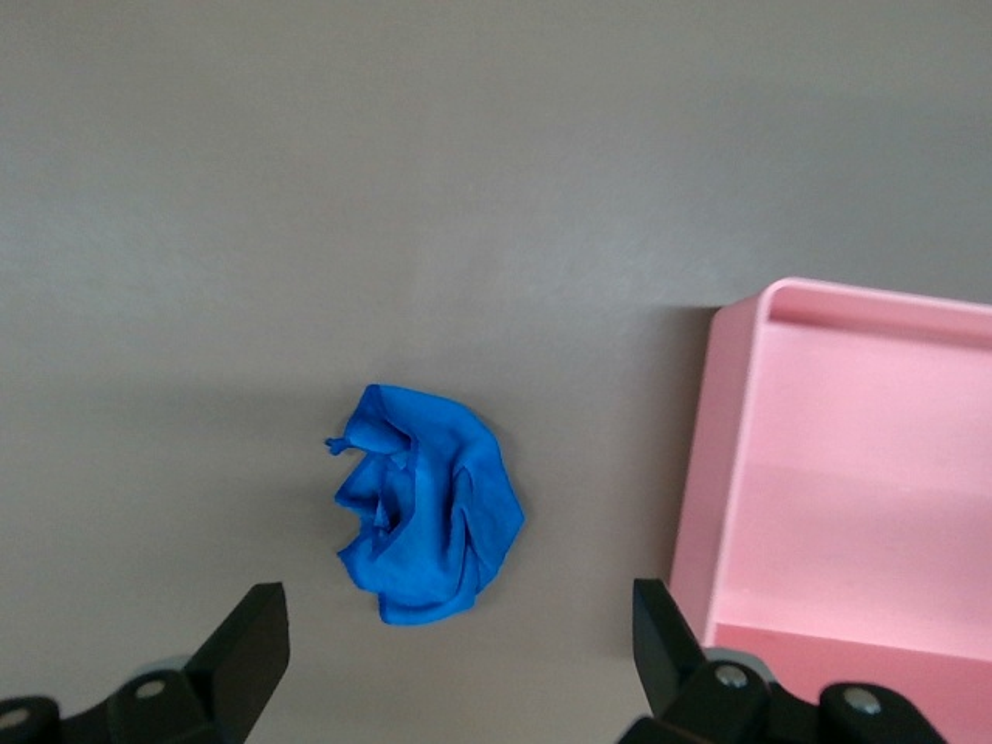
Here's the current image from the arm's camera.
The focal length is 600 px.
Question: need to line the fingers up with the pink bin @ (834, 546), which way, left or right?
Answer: Relative to the end effector, the pink bin @ (834, 546) falls on the right.

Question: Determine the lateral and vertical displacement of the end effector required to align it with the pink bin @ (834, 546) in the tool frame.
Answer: To center the pink bin @ (834, 546) on the tool axis, the gripper moves 24.7 centimeters right and 8.9 centimeters down.

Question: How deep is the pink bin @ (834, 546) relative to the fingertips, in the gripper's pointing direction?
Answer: The remaining forward travel before the fingers are even with the pink bin @ (834, 546) is 24.1 centimeters.

